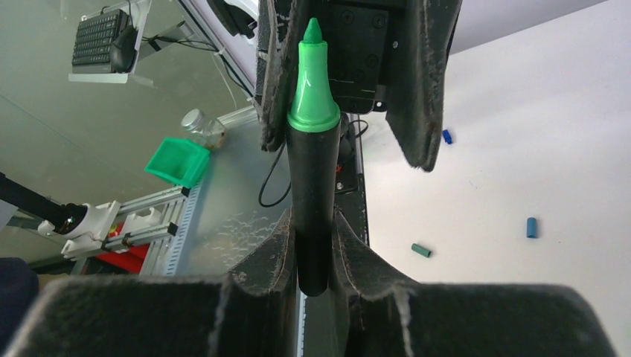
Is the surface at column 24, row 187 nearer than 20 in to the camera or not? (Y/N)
N
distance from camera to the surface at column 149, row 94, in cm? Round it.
Roughly 116 cm.
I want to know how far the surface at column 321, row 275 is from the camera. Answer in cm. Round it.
It's 13 cm away.
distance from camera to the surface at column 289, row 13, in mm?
Roughly 103 mm.
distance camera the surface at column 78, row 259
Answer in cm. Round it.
Around 94 cm.
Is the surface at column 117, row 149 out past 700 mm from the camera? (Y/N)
Y
